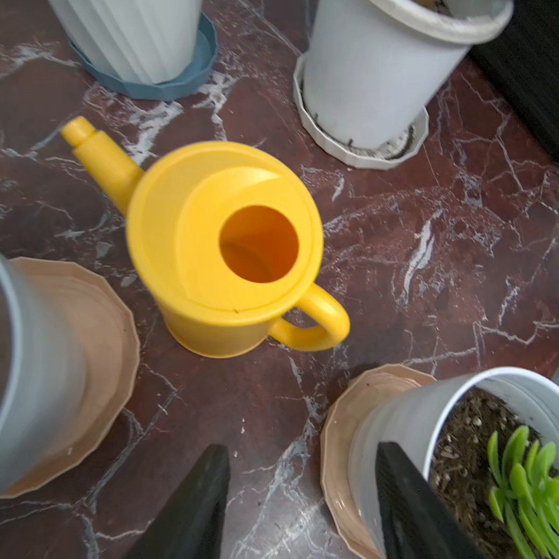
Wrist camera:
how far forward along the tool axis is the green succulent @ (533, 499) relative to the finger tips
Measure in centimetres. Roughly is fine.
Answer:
The approach-axis offset between the TCP and the green succulent @ (533, 499) is 4 cm.
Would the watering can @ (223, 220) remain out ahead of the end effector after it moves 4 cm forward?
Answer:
yep
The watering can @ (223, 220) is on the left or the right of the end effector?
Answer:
To line up with the watering can @ (223, 220), the gripper must shift left.
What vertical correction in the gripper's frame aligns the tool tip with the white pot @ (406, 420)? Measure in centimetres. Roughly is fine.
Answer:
The up/down offset of the white pot @ (406, 420) from the tool axis, in the gripper's frame, is 6 cm down.
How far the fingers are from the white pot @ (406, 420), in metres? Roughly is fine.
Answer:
Measured at the fingertips, my distance to the white pot @ (406, 420) is 0.10 m.
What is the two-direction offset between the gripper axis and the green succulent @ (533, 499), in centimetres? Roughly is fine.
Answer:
The alignment correction needed for the green succulent @ (533, 499) in gripper coordinates is 12 cm right and 8 cm down.
